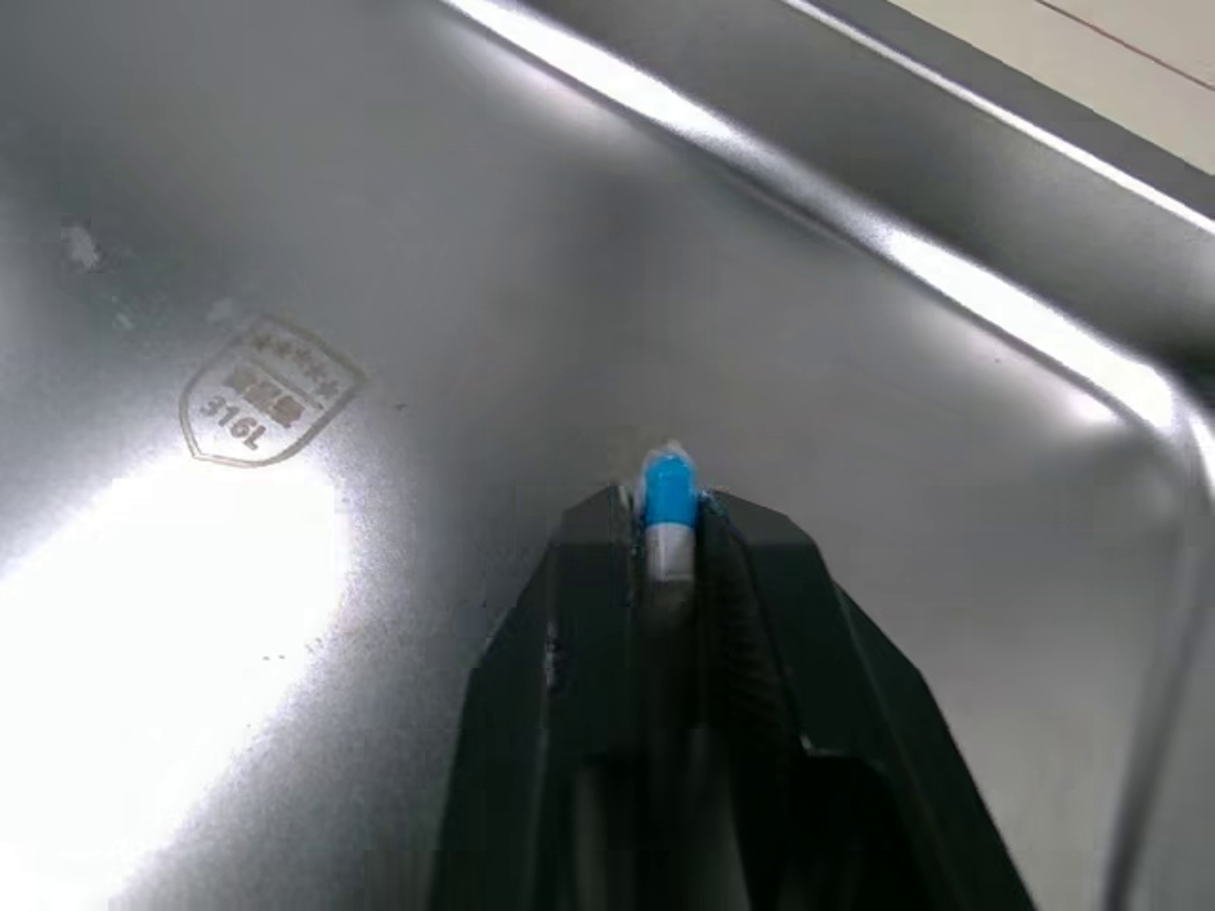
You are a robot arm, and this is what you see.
### Width across the shield-shaped stamp, please. Give it in m.
0.024 m

### What is the true 3D distance from the shield-shaped stamp to the blue-white capsule (m)?
0.061 m

